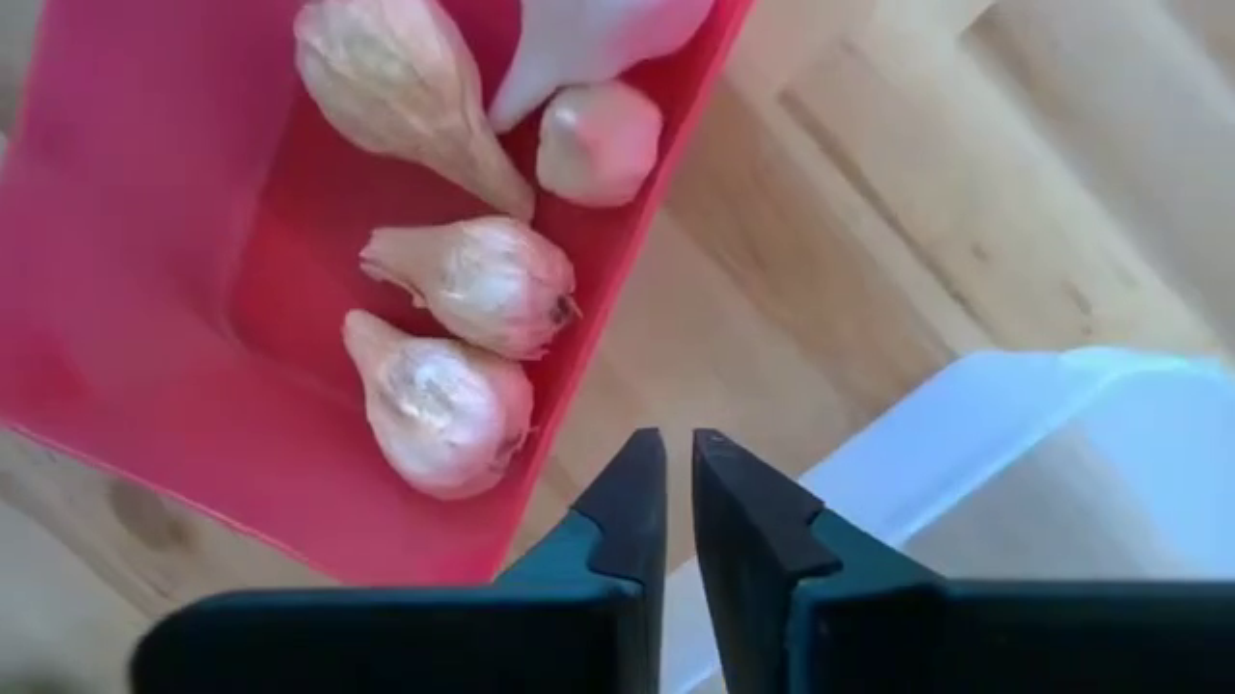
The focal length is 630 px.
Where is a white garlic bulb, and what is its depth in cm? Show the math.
Pixel: (448, 394)
Edge pixels: (403, 476), (448, 340)
Size in the image = √((448 - 403)² + (476 - 340)²) = 143 px
Actual size ≈ 3.7 cm
Distance = focal length × actual size / size in the image = 630 × 3.7 / 143 = 16.3 cm
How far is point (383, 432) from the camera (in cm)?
16.3
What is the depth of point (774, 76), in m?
0.177
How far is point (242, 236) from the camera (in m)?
0.194
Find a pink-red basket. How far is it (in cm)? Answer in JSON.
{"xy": [195, 203], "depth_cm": 18.7}
